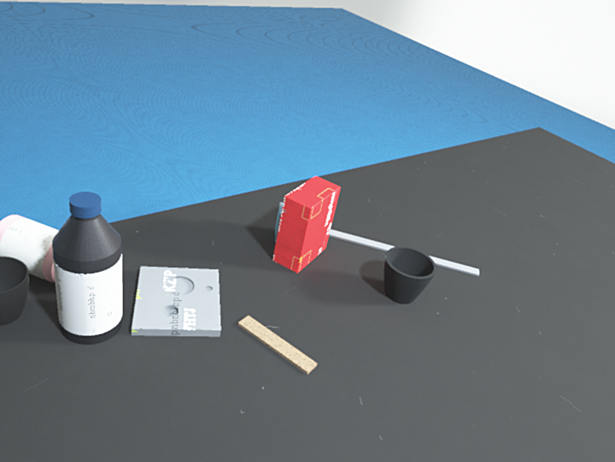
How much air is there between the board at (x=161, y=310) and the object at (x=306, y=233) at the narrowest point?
around 0.09 m

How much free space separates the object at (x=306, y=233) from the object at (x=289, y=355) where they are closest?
around 0.12 m

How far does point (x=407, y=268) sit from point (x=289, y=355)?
around 0.25 m

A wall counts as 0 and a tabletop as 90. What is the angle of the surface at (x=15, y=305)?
around 11 deg

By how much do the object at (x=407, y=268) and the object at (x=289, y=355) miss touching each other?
around 0.17 m

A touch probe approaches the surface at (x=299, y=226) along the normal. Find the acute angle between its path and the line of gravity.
around 90 deg

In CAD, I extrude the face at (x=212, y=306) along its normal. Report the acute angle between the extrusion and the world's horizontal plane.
around 90 deg

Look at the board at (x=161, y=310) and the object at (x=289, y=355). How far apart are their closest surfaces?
around 0.02 m

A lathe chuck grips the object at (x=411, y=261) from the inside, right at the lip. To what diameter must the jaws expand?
around 0.07 m

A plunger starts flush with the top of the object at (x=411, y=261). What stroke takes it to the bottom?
around 0.06 m

